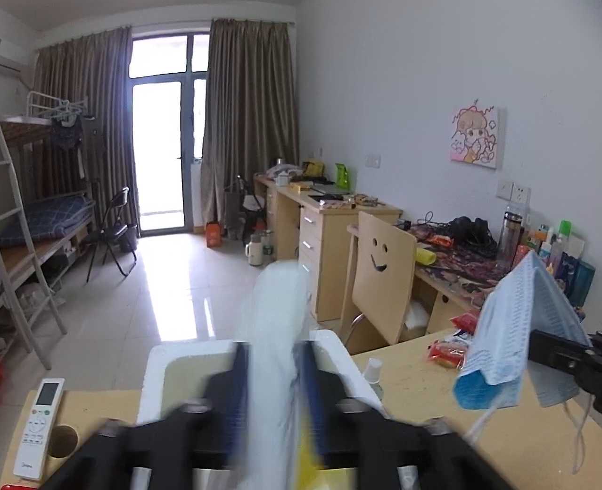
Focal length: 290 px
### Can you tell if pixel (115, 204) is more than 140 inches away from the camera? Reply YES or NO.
NO.

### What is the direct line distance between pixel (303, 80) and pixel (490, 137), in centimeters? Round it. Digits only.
260

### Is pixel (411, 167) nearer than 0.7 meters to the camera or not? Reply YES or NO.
NO.

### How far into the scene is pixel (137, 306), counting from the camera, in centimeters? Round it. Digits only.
183

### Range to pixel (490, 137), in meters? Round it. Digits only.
1.07

